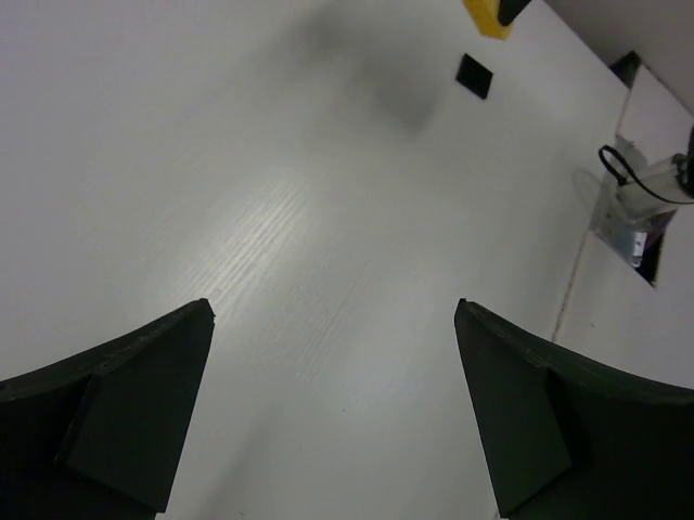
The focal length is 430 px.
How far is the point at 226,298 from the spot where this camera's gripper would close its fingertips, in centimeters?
20.6

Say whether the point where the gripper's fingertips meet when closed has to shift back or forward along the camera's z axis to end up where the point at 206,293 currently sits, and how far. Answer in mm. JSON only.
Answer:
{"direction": "forward", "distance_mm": 180}

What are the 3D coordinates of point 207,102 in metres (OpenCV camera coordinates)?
(-0.127, -0.140, 0.374)

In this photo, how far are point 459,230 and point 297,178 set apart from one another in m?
0.181

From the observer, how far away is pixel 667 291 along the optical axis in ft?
1.886

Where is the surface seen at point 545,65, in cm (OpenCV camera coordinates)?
(28.3, -28.3, 61.2)

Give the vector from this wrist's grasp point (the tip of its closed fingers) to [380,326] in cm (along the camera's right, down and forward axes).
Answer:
(3.3, 4.1, 23.3)

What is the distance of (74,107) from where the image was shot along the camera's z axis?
0.326 meters

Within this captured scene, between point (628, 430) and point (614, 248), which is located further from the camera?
point (614, 248)

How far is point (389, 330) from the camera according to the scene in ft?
1.264

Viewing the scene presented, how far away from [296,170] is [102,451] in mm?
330

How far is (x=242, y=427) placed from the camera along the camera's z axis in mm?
312

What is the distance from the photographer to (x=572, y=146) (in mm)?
582

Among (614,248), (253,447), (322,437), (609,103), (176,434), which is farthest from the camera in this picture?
(609,103)

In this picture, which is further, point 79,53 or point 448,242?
point 448,242

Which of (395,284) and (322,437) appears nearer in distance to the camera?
(322,437)

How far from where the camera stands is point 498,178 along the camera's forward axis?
50.2 cm

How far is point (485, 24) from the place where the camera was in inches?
14.56

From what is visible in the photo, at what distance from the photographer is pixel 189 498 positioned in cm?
28.6

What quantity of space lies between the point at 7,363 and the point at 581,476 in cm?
32.4

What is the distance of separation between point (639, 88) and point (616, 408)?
0.836 m

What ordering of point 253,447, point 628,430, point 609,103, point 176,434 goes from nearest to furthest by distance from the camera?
point 628,430 → point 176,434 → point 253,447 → point 609,103

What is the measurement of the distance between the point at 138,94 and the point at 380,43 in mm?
272

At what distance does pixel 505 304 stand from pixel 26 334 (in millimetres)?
416

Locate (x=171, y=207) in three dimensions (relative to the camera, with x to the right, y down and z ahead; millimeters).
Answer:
(-142, -42, 336)

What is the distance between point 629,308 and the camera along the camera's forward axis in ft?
1.743

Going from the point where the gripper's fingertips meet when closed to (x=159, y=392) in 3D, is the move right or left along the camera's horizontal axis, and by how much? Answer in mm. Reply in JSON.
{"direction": "left", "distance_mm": 43}
